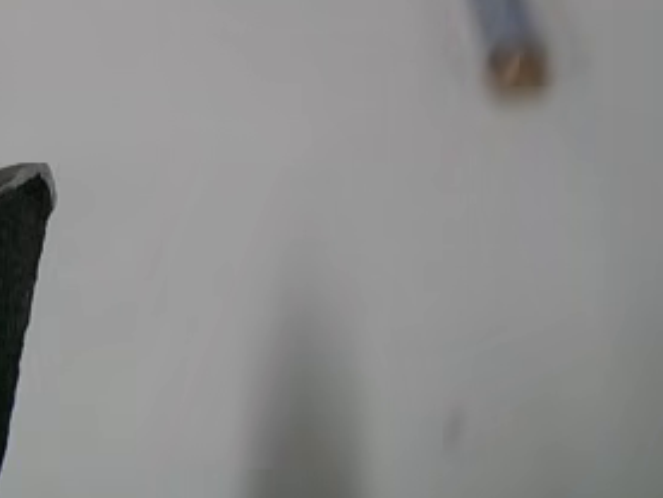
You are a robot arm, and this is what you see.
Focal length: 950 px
* **the spot at pixel (245, 322) depth value (inches):** 7
* **spatial distance the spot at pixel (441, 27) to the spot at pixel (223, 458) (inches):** 4
* **the spot at pixel (441, 27) or the spot at pixel (269, 298) in front:** spot at pixel (269, 298)
* **the spot at pixel (381, 489) z distance from camera (inches):** 6
